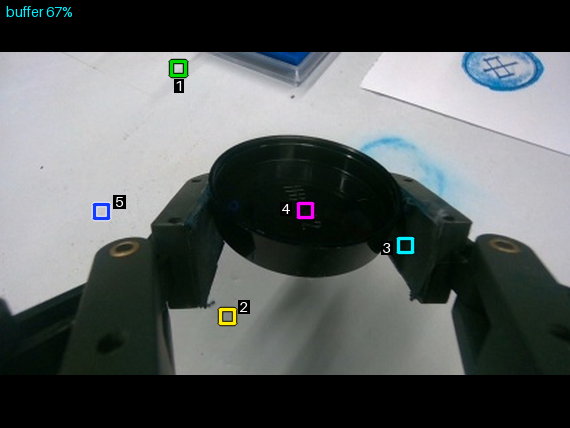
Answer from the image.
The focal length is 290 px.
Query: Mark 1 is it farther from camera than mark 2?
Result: yes
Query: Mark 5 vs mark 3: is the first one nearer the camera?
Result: no
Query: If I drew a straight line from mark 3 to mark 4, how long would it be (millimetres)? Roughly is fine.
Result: 29 mm
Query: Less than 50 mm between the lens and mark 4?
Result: no
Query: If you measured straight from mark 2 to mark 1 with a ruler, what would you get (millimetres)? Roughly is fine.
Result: 182 mm
